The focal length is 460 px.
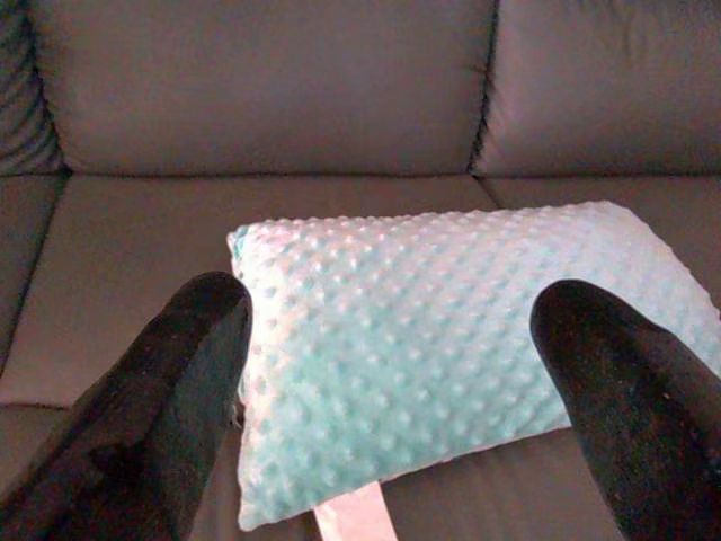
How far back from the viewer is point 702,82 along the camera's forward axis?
2.096 feet

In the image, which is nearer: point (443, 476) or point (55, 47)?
point (443, 476)

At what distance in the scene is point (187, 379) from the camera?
6.7 cm

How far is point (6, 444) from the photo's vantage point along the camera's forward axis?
0.33m

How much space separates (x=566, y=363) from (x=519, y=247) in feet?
1.04

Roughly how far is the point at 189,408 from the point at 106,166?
0.55 metres

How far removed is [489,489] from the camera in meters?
0.34

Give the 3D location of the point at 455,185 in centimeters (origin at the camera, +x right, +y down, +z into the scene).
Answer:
(12.5, -12.0, 62.8)

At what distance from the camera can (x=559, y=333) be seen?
92 millimetres

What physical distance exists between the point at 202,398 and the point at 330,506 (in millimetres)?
259

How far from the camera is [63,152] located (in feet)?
1.70

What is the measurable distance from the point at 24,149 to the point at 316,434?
46.7 cm

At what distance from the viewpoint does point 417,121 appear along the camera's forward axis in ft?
1.89

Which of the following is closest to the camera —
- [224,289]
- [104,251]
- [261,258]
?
[224,289]

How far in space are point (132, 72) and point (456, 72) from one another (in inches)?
14.83

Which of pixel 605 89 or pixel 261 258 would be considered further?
pixel 605 89

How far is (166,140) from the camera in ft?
1.69

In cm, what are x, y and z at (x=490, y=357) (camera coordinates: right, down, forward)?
(9.1, 6.1, 32.9)

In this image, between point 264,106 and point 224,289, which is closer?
point 224,289

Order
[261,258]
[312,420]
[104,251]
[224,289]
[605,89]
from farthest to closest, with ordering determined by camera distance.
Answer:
[605,89] > [104,251] > [261,258] > [312,420] > [224,289]

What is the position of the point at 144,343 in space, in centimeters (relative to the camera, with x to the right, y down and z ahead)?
(-3.5, 1.1, 7.1)

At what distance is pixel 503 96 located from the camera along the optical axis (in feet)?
1.99

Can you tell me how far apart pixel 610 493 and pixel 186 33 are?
0.55m
